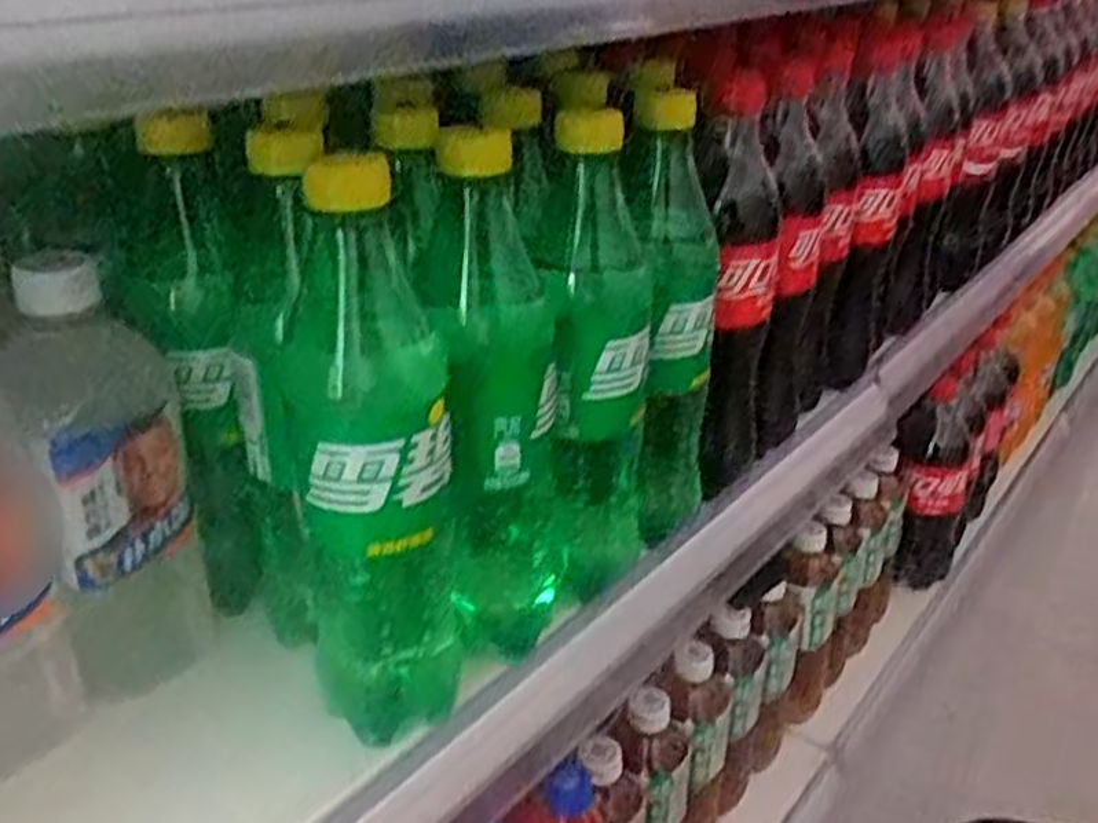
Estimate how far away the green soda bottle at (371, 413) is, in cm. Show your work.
Endpoints: (352, 152), (386, 746)
Physical size ≈ 24.0 cm
Apparent size = √((386 − 352)² + (746 − 152)²) = 595 px
Focal length ≈ 990 px
Distance = focal length × physical size ÷ apparent size = 990 × 24.0 ÷ 595 = 39.9 cm
